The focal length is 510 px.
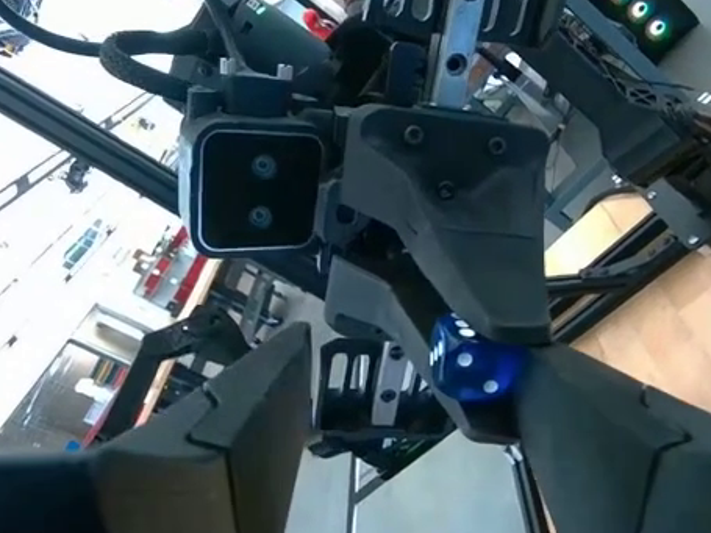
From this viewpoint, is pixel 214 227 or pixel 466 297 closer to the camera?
pixel 466 297

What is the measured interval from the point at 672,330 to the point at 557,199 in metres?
1.419

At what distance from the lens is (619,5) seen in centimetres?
201.2

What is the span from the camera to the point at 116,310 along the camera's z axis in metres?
5.078

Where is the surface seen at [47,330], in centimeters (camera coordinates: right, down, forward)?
(-288.9, 60.2, 480.3)

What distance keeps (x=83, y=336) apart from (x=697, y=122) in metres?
5.413

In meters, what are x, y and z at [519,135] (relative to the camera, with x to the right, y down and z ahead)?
(0.044, -0.035, 0.135)

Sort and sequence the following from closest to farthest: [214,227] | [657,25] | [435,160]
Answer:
[435,160]
[214,227]
[657,25]

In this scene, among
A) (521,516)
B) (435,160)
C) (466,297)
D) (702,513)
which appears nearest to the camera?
(702,513)

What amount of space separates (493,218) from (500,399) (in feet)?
0.144

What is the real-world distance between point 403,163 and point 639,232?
58.5 cm

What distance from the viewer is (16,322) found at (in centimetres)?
466.2

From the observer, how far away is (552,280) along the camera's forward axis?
0.608m

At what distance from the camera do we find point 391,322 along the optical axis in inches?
6.08

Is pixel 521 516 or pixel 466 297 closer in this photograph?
pixel 466 297

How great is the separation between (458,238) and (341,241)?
2.35 inches

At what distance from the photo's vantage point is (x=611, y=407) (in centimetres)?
6.9

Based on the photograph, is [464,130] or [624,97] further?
[624,97]

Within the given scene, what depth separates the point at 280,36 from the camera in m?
0.173

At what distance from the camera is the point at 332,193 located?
0.162 metres

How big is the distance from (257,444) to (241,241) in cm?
10.5

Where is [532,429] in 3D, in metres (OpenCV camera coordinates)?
(0.032, 0.029, 0.091)

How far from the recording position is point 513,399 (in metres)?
0.105
